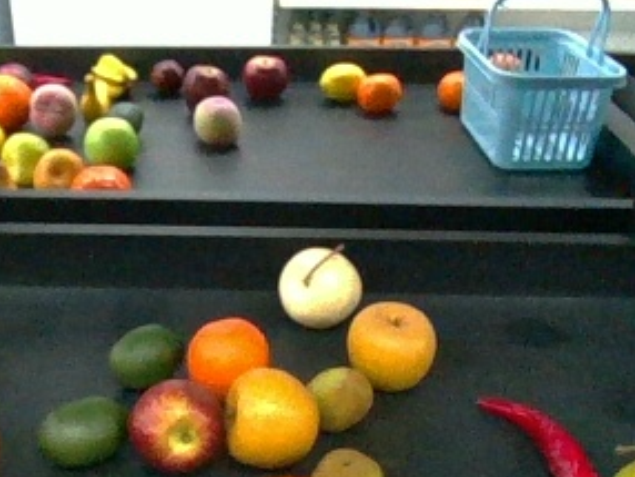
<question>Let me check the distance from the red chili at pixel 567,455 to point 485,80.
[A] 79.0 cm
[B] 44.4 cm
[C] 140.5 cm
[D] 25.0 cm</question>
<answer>[A] 79.0 cm</answer>
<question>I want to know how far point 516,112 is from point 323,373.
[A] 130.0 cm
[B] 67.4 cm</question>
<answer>[B] 67.4 cm</answer>
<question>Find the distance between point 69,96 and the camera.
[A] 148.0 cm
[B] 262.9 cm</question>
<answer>[A] 148.0 cm</answer>
